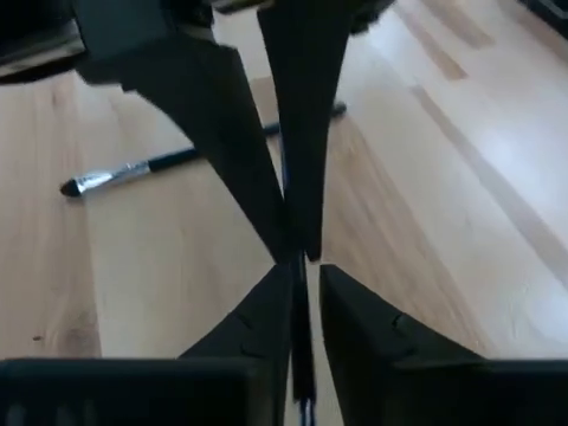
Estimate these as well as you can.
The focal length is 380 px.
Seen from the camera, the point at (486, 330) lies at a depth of 15cm.
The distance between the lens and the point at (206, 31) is 9cm.
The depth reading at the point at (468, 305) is 15cm.
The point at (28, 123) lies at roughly 18cm from the camera.
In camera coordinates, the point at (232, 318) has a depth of 7cm.
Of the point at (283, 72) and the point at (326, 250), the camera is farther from the point at (326, 250).
